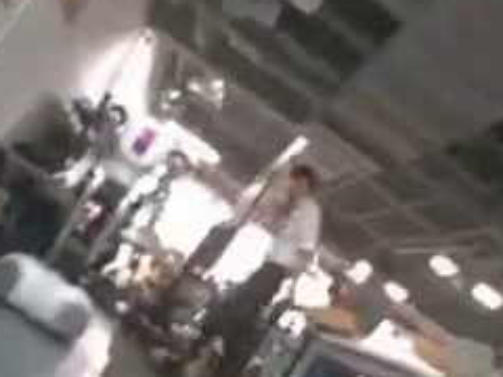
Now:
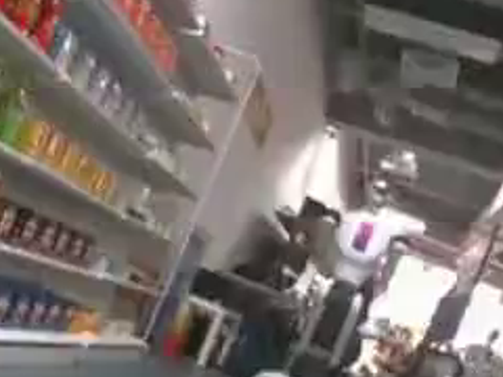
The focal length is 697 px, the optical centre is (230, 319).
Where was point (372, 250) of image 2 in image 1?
[149, 157]
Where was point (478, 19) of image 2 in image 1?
out of view
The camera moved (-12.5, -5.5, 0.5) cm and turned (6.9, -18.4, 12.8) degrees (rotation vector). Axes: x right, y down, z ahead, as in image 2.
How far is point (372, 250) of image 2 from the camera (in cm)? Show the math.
In image 1: (149, 157)
Lens distortion: small
Without the rotation = (149, 157) rotated by (-6.9, 18.4, -12.8) degrees = (348, 239)
Shift in x = 348 - 372 = -24 px
Pixels from centre = 348 - 230 = 118 px
Depth = (focal length * move right - pixels from centre * move ahead) / shift = (697 * (-12.5) - 118 * 0.5) / (-24) = (-8712.5 - 59) / (-24) = -8771.5 / (-24) = 365.5 cm
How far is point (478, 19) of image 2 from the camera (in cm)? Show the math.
In image 1: out of view, so can't triangulate
Depth ≈ 498.2 cm
